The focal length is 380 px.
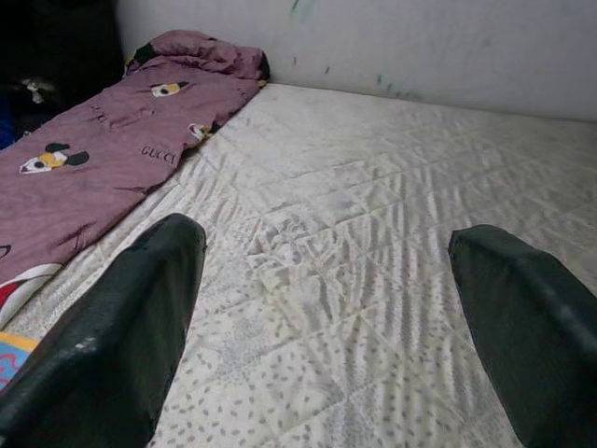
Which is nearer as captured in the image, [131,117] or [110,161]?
[110,161]

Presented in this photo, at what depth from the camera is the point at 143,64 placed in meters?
1.332

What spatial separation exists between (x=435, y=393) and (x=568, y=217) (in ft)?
1.846

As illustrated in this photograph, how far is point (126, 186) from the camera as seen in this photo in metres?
0.772

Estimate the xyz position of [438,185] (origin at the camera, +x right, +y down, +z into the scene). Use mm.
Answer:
(319, -79, 863)

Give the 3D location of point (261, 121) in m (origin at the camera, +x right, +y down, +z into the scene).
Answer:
(-0.106, -0.282, 1.094)

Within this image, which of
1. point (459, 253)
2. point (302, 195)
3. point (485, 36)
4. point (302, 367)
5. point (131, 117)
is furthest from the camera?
point (485, 36)

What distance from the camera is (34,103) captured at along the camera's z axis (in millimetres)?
1245

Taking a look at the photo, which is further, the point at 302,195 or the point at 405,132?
the point at 405,132

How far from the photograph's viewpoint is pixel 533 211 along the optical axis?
802 millimetres

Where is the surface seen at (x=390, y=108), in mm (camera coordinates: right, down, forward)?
(300, -362, 1237)

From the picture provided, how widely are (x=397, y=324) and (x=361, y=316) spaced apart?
5.2cm

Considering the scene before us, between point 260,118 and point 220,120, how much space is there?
122 millimetres

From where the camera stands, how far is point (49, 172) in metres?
0.807

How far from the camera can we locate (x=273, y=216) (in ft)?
2.418

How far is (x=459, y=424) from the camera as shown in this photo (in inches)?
17.16

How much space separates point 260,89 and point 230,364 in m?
1.033

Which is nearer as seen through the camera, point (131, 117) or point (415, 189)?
point (415, 189)

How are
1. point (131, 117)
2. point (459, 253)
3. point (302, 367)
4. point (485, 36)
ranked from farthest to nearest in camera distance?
point (485, 36) → point (131, 117) → point (302, 367) → point (459, 253)

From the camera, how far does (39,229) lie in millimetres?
651

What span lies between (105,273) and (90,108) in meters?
1.157

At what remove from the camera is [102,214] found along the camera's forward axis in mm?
695

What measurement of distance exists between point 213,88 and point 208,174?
0.468 meters
